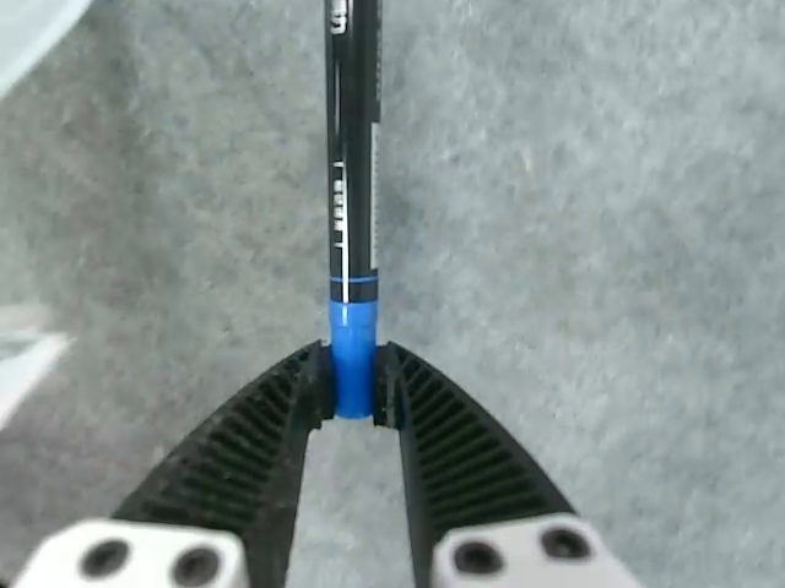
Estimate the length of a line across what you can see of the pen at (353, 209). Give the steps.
Physical span ≈ 1.0 cm
Endpoints: (329, 209), (374, 209)
Span in the image = 374 - 329 = 45 px
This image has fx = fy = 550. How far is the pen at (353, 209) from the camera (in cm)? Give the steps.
Depth = focal length * physical span / span in the image = 550 * 1.0 / 45 = 12.2 cm
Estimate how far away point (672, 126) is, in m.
0.178
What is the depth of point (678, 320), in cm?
20.3
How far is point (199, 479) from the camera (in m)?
0.090
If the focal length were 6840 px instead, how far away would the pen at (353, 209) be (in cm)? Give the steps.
Depth = focal length * physical span / span in the image = 6840 * 1.0 / 45 = 152.0 cm
